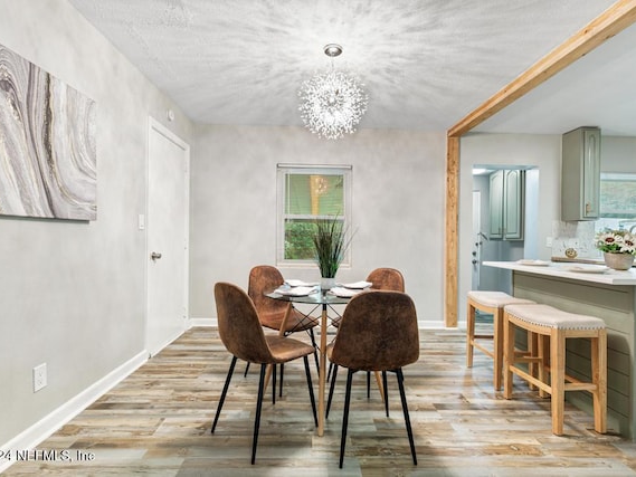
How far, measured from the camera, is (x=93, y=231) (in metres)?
2.35

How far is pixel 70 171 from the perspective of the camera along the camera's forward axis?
2.07m

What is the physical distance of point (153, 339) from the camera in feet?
10.8

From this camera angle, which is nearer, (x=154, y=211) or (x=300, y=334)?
(x=154, y=211)

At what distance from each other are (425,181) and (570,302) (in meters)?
2.28

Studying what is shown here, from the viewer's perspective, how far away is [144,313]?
3063 millimetres

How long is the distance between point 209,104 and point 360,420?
3167 mm

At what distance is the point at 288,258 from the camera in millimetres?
4398

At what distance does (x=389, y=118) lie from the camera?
3.93 metres

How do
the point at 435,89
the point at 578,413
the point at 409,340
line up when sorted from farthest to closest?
the point at 435,89 → the point at 578,413 → the point at 409,340

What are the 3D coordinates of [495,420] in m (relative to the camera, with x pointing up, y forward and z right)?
(-1.09, 2.12, 1.07)

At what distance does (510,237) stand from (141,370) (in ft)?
15.7

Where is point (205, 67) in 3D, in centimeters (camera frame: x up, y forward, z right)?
(135, 285, -89)

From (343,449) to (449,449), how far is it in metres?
0.59

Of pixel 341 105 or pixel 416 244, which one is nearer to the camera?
pixel 341 105

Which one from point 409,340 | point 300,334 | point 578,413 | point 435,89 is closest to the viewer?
point 409,340

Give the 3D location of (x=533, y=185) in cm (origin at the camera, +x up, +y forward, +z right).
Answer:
(68, 453, 278)

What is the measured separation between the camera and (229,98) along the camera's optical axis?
346 cm

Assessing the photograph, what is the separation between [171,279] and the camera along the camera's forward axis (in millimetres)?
3709

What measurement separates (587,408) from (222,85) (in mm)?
3611

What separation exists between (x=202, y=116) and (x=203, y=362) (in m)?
2.60

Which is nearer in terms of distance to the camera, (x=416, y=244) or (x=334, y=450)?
(x=334, y=450)

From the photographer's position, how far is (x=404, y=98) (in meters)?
3.37
